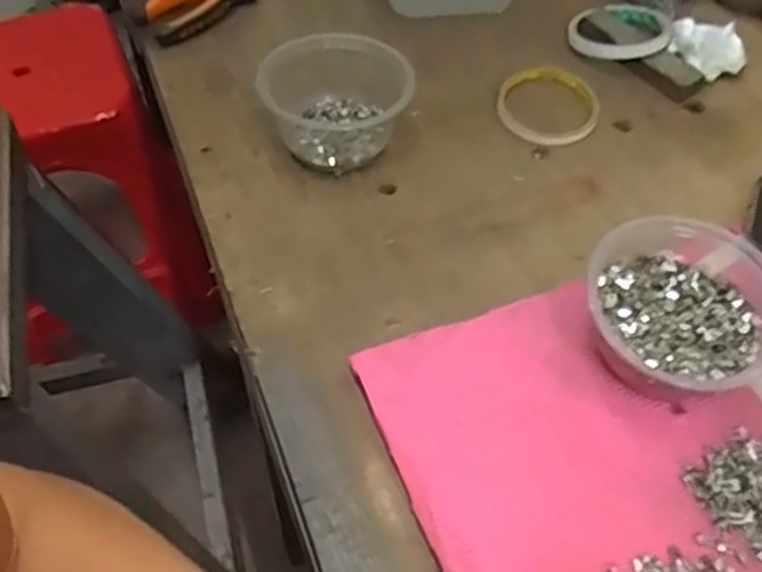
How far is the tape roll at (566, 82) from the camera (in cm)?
65.4
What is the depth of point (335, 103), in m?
0.576
